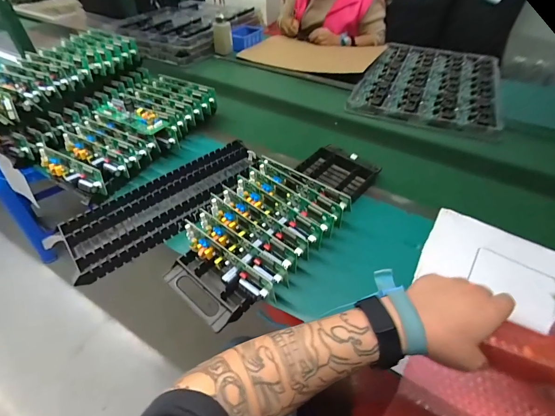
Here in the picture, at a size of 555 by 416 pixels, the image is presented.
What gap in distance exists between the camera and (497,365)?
0.34m

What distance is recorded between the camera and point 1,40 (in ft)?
4.06

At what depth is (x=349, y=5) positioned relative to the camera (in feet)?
4.19

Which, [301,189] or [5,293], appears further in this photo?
[5,293]

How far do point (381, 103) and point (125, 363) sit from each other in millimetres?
1207

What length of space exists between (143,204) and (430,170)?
66.7 cm

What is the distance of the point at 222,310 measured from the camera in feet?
1.50

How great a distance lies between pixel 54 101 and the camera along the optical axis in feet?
2.38

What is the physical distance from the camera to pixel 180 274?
19.81 inches

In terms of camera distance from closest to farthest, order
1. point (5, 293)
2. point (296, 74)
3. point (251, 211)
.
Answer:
point (251, 211) → point (296, 74) → point (5, 293)

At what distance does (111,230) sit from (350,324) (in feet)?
1.59

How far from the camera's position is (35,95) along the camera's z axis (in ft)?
2.25

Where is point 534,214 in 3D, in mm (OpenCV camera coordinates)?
(592, 15, 713)

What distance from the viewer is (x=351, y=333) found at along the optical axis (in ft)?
0.97

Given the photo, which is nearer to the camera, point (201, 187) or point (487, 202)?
point (201, 187)

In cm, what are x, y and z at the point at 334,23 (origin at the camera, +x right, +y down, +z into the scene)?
(24.0, -78.2, 132.3)

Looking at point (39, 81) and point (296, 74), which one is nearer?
point (39, 81)

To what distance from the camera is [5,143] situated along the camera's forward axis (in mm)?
712

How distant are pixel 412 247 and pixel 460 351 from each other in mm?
259

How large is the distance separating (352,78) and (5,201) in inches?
54.22

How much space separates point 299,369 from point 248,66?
1110mm

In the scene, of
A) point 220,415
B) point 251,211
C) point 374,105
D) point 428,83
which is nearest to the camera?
point 220,415

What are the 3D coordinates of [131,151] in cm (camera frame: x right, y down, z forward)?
(-30.7, -11.9, 65.5)
